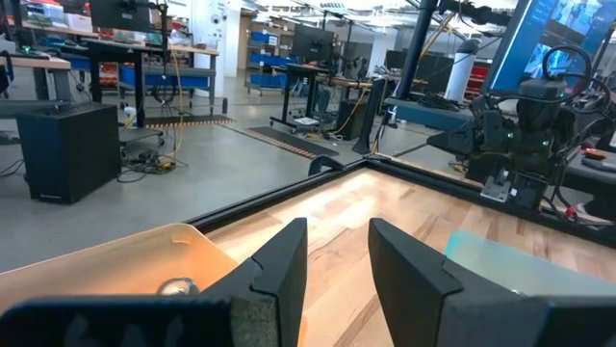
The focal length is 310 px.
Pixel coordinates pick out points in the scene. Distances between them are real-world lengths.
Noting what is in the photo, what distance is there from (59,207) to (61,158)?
31.8 centimetres

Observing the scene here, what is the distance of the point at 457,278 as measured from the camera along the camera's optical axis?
6.4cm

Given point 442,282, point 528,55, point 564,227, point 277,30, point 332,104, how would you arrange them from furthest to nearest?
1. point 277,30
2. point 332,104
3. point 528,55
4. point 564,227
5. point 442,282

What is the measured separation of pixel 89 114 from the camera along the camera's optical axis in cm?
202.6

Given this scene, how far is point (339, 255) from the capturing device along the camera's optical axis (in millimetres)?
427

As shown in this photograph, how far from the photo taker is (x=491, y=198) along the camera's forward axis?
668 mm

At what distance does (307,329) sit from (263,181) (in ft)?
8.361

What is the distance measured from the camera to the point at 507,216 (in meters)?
0.642

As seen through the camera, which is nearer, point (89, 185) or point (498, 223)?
point (498, 223)

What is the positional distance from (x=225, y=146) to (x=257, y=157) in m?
0.469

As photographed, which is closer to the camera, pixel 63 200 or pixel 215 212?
pixel 215 212

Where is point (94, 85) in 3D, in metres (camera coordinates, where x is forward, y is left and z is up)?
(2.783, 1.948, 0.821)

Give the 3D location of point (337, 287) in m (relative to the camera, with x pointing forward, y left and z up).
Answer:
(0.365, -0.031, -0.130)

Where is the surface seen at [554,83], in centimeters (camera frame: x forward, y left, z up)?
(53.0, -41.9, 16.0)

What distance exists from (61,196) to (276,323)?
96.98 inches

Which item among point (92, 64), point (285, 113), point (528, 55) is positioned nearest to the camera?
point (528, 55)

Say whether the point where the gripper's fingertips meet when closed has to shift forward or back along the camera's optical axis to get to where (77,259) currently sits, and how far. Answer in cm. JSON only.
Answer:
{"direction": "forward", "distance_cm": 14.7}

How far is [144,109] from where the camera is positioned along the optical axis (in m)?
3.410

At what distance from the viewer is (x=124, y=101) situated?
365.7cm

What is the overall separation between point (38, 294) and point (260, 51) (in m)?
6.185

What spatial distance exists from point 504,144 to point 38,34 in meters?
3.538

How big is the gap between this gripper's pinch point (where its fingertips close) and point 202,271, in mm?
244

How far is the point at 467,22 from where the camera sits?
1.179 m

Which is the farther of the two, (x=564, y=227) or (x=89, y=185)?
(x=89, y=185)

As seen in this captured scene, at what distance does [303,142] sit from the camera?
4.245 metres

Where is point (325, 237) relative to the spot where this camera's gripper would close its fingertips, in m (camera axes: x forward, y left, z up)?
(0.357, -0.012, -0.072)

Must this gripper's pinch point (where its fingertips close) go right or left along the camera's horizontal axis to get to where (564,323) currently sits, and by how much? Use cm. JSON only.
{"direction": "right", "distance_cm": 1.9}
